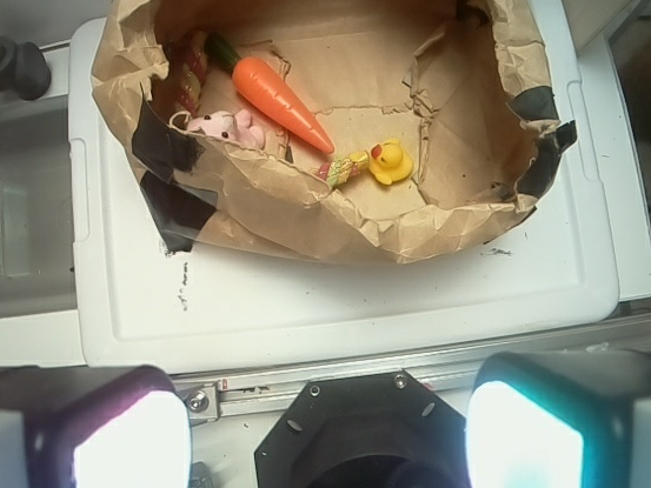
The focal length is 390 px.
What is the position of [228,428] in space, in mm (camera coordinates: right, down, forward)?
(-71, 136, 277)

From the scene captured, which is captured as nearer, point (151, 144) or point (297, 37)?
point (151, 144)

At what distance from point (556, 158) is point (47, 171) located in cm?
35.8

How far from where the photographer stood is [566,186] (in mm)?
298

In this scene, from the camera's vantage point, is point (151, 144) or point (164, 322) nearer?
point (151, 144)

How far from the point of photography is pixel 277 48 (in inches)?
12.36

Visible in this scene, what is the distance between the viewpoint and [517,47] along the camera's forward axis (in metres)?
0.209

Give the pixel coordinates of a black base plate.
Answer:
[365, 446]

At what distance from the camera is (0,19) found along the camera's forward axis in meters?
0.290

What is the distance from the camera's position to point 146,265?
290mm

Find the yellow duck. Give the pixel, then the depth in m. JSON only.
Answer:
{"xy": [389, 161], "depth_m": 0.282}

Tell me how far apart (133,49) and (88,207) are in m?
0.140

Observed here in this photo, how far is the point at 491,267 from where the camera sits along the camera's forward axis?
0.954 ft

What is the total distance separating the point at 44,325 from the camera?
28.7 cm

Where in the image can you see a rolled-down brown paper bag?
(310,216)

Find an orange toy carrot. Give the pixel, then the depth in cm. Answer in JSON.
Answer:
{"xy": [281, 99], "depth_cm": 28.5}

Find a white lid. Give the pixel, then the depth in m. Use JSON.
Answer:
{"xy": [346, 305], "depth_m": 0.287}

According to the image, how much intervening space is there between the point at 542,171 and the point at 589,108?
18.2 centimetres

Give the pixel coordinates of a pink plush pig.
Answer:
(226,128)

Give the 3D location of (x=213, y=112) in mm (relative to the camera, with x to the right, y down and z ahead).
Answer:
(-88, -105, 305)

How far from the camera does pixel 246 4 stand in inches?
11.86

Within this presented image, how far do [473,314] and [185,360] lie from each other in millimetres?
216
